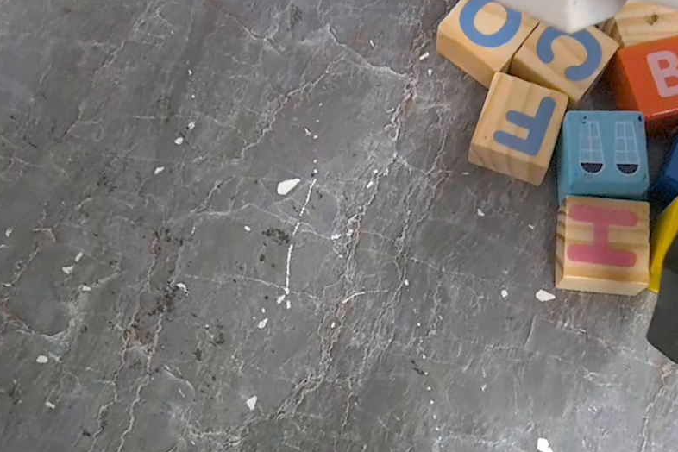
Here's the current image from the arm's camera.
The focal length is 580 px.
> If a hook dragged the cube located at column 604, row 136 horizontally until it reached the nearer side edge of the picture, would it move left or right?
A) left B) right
B)
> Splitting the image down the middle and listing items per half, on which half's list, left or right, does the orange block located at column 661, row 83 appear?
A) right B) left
A)
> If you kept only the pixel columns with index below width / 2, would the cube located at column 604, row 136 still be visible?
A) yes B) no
B)
